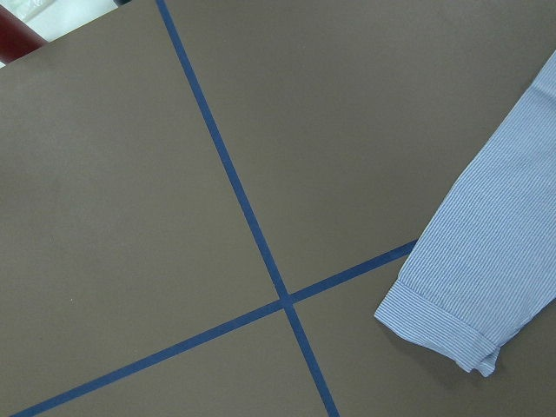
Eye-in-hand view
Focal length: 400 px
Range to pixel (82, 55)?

I'd estimate 489 mm.

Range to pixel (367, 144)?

I'd estimate 427 mm.

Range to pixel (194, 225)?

I'd estimate 440 mm.

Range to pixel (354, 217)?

I'd estimate 418 mm.

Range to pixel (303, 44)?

I'd estimate 452 mm.

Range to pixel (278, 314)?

I'd estimate 414 mm.

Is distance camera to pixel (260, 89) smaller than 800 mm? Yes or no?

yes

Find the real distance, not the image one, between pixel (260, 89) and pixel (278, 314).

approx 247 mm

